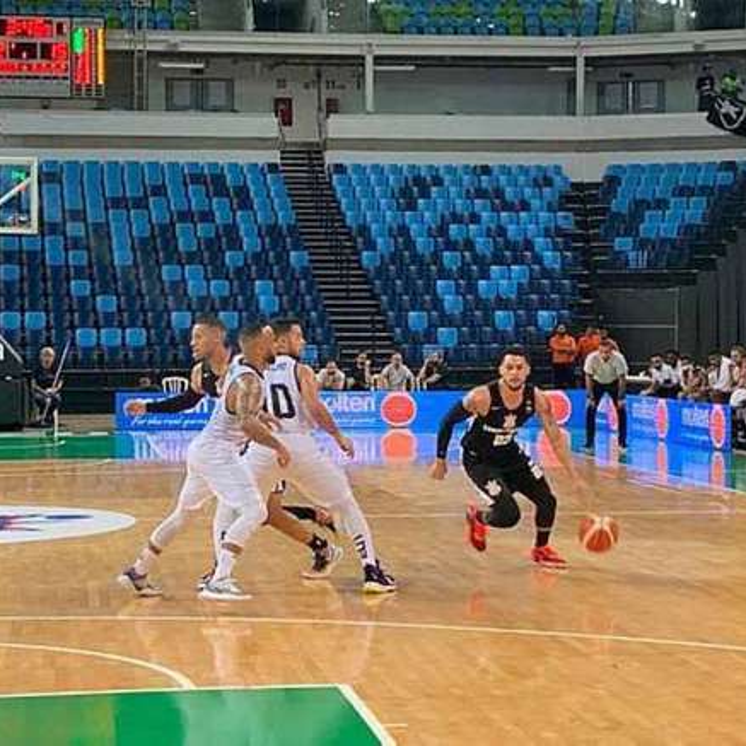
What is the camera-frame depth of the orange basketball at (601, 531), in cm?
1121.9
